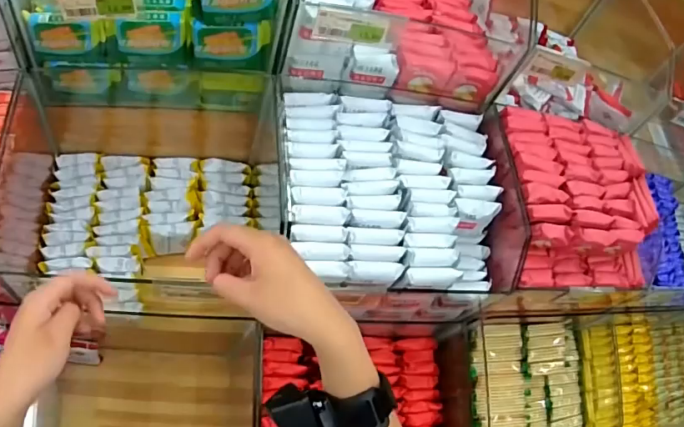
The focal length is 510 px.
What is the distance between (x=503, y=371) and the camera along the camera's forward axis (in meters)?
0.712

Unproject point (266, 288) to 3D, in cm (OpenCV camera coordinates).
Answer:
(-5.3, 5.4, 36.0)

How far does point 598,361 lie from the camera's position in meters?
0.831

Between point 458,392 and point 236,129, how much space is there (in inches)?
19.86

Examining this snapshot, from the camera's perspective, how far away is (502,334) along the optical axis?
744mm

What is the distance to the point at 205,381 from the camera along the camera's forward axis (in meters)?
0.777

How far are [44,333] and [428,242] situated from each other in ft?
1.316

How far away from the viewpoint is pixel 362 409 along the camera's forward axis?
1.179ft

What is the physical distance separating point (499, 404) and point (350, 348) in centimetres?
43.4

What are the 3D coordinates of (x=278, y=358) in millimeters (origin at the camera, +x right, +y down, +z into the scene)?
(-81, 192, 660)

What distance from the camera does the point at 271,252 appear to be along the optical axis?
366mm

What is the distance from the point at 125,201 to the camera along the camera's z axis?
0.643m

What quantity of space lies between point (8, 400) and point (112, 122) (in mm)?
499

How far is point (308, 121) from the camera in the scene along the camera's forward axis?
23.12 inches

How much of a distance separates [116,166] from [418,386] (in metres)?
0.532

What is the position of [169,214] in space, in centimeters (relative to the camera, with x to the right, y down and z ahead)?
(-22.8, 0.0, 65.3)

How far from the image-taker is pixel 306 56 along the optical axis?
0.566 meters
